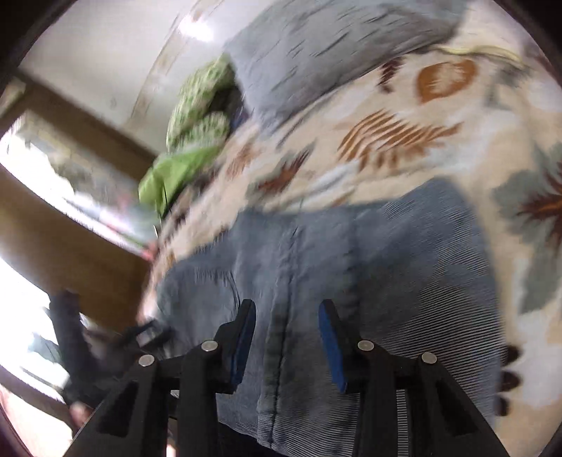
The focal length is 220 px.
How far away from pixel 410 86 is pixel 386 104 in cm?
5.8

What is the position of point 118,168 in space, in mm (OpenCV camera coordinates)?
(-929, -438, 885)

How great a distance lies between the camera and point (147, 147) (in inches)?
40.49

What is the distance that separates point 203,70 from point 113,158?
76.0 centimetres

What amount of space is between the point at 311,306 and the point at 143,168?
130.5 cm

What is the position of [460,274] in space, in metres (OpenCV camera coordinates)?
(0.101, 0.016, 0.093)

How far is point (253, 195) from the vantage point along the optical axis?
0.35 m

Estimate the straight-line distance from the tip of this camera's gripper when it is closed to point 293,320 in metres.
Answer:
0.04

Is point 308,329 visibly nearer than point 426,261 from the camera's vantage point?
No

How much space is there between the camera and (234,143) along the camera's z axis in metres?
0.58

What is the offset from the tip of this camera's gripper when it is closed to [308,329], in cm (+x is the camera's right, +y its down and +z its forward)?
(1.6, 2.4, 2.1)

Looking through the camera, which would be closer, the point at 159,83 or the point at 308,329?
the point at 308,329

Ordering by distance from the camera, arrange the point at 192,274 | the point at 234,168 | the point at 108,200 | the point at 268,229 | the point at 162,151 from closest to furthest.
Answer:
the point at 268,229
the point at 192,274
the point at 234,168
the point at 108,200
the point at 162,151

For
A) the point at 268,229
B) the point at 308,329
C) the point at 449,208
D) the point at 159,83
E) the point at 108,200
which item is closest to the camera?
the point at 449,208

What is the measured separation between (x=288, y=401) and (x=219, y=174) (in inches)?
22.19

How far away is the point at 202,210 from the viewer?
1.672 feet

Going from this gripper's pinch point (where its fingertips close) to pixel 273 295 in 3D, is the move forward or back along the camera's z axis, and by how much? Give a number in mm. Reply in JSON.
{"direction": "forward", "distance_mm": 62}

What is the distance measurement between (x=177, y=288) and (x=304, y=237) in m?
0.21

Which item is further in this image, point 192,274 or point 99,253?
point 99,253

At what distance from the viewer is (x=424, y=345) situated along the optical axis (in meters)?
0.09

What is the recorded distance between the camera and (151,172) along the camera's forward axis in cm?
60.4

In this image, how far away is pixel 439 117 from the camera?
16.4 cm

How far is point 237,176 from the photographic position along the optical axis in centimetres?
44.9

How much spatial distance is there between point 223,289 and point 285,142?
292 mm

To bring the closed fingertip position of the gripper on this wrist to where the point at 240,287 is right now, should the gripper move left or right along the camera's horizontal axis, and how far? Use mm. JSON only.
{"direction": "left", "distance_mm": 49}

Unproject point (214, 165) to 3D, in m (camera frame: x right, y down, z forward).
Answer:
(-0.220, -0.255, 0.615)

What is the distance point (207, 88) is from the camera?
1.661ft
